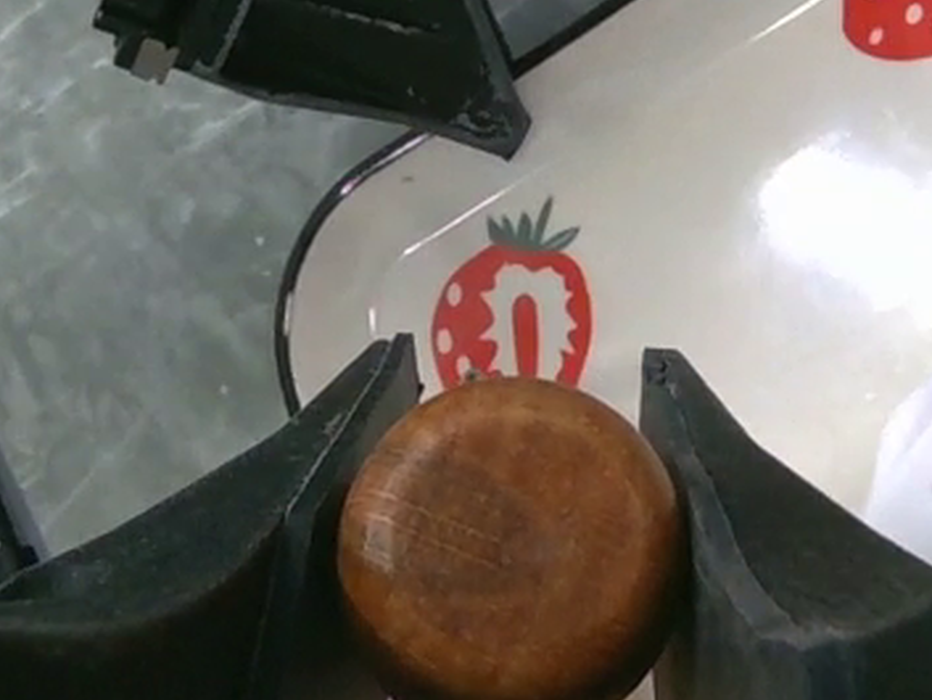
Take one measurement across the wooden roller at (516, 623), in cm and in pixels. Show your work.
Physical span ≈ 2.5 cm
Endpoints: (352, 623), (669, 623)
Span in pixels = 669 − 352 = 317 px
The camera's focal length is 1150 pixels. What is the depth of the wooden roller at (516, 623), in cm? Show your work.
Depth = focal length × physical span ÷ span in pixels = 1150 × 2.5 ÷ 317 = 9.1 cm
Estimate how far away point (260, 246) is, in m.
0.338
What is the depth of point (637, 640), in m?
0.089
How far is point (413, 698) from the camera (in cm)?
8.9
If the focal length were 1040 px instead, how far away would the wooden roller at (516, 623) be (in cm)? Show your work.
Depth = focal length × physical span ÷ span in pixels = 1040 × 2.5 ÷ 317 = 8.2 cm
